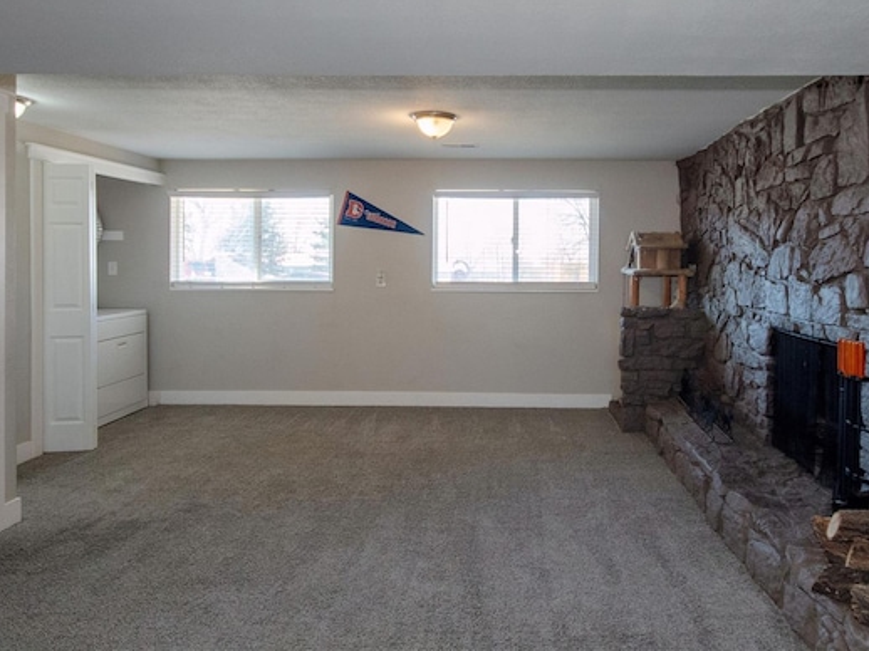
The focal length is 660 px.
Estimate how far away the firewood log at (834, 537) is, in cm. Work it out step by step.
Edges: (817, 515), (844, 563)
Physical span ≈ 19.4 cm
Span in the image = √((844 − 817)² + (563 − 515)²) = 55 px
Depth = focal length × physical span ÷ span in the image = 660 × 19.4 ÷ 55 = 232.8 cm
